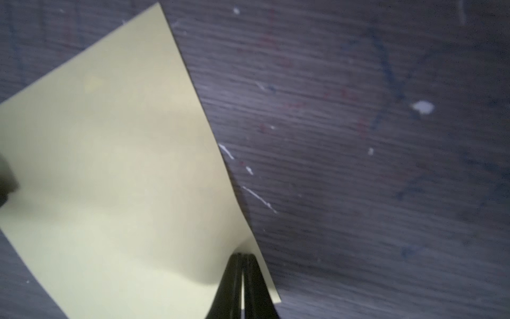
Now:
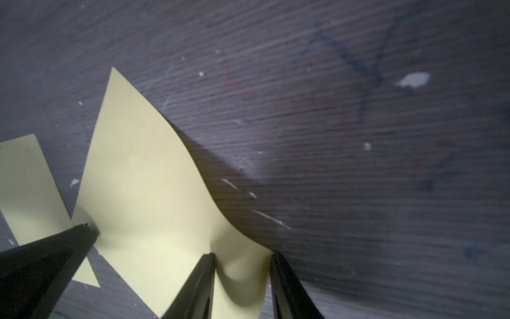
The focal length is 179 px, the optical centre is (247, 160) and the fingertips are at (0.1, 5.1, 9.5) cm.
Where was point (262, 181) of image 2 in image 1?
[264, 158]
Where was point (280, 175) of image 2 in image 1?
[285, 156]
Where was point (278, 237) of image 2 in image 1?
[261, 219]
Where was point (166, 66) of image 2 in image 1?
out of view
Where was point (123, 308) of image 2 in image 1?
[4, 287]
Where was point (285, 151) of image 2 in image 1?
[299, 134]
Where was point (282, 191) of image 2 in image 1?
[281, 174]
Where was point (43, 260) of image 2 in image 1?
out of view
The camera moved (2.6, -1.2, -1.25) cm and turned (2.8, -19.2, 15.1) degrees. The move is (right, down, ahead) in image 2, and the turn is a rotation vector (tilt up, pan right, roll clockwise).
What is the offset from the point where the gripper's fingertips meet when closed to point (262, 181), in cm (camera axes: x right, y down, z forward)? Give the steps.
In image 1: (264, 158)
Lens distortion: small
Corrected for the turn = (264, 158) rotated by (-2.8, 19.2, -15.1) degrees = (328, 154)
Parallax in x = 328 - 262 = 66 px
Pixels from centre = 328 - 247 = 81 px
Depth = (focal length * move right - pixels from centre * move ahead) / parallax = (179 * 2.6 - 81 * (-1.25)) / 66 = (465.4 - (-101.25)) / 66 = 566.65 / 66 = 8.6 cm
Right of the camera = (x - centre x) * depth / focal length = (262 - 247) * 8.6 / 179 = 0.7 cm
Down from the camera = (y - centre y) * depth / focal length = (181 - 160) * 8.6 / 179 = 1.0 cm
From the fingertips = (right, down, depth) - fingertips = (0.7, 1.0, 8.6) - (0.1, 5.1, 9.5) = (0.6, -4.1, -0.9) cm
Is that point where the fingertips would close? no
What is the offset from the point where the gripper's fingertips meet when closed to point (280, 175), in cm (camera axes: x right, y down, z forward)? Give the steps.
In image 1: (285, 156)
Lens distortion: small
Corrected for the turn = (285, 156) rotated by (-2.8, 19.2, -15.1) degrees = (353, 145)
Parallax in x = 353 - 280 = 73 px
Pixels from centre = 353 - 247 = 106 px
Depth = (focal length * move right - pixels from centre * move ahead) / parallax = (179 * 2.6 - 106 * (-1.25)) / 73 = (465.4 - (-132.5)) / 73 = 597.9 / 73 = 8.2 cm
Right of the camera = (x - centre x) * depth / focal length = (280 - 247) * 8.2 / 179 = 1.5 cm
Down from the camera = (y - centre y) * depth / focal length = (175 - 160) * 8.2 / 179 = 0.7 cm
From the fingertips = (right, down, depth) - fingertips = (1.5, 0.7, 8.2) - (0.1, 5.1, 9.5) = (1.4, -4.4, -1.3) cm
Is that point where the fingertips would close? no
